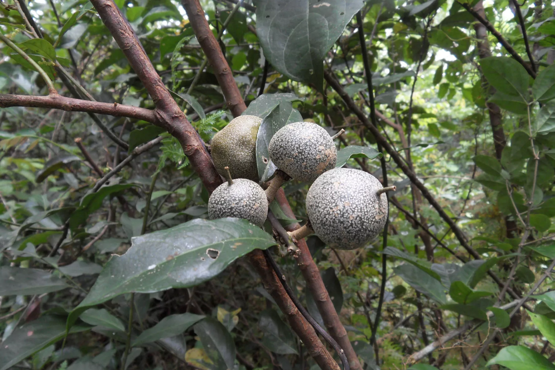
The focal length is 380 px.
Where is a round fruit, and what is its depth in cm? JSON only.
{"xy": [347, 207], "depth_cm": 22.1}
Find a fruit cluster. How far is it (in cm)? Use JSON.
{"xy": [301, 160], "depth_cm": 24.8}
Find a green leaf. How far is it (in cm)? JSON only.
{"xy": [176, 258], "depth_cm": 20.5}
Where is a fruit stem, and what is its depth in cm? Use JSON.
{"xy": [275, 184], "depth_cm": 27.0}
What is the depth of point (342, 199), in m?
0.223
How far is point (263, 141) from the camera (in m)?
0.272
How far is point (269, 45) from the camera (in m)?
0.287
